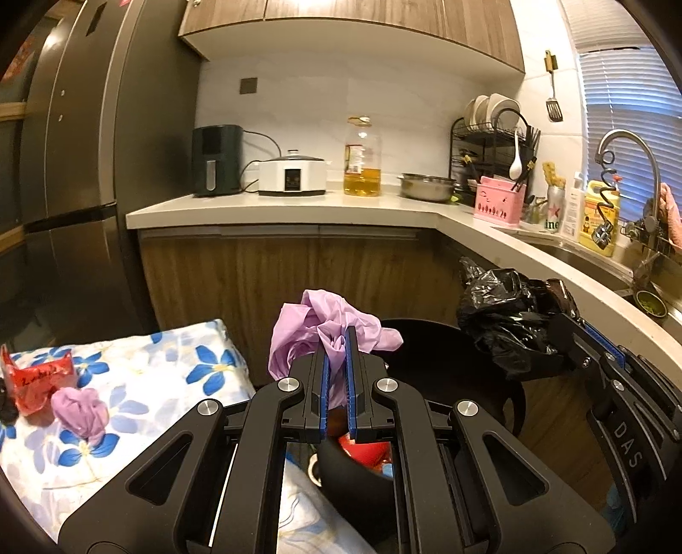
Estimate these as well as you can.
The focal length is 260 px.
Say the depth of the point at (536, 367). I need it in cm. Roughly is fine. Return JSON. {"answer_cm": 10}
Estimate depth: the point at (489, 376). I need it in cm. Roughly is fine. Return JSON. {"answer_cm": 26}
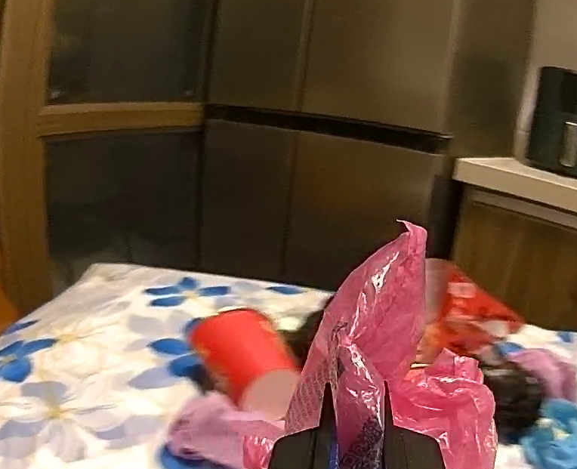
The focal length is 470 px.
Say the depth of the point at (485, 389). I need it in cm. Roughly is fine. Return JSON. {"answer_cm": 13}
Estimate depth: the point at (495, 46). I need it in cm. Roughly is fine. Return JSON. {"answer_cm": 100}
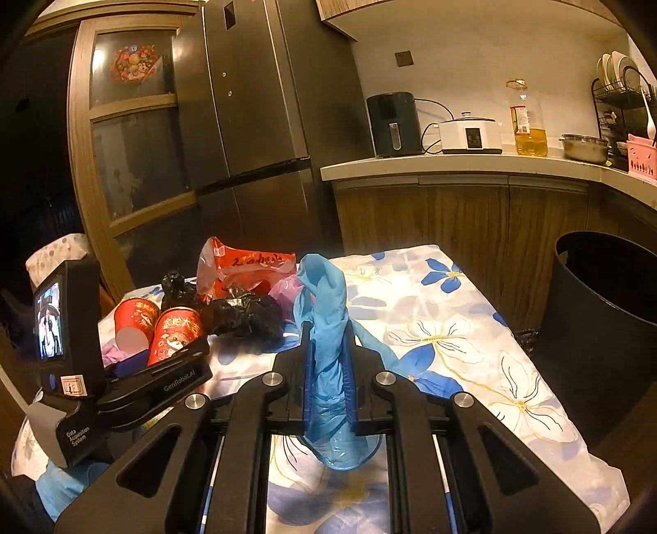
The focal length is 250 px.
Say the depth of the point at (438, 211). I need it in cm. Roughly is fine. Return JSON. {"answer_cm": 74}
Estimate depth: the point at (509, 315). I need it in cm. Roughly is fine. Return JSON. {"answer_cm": 74}
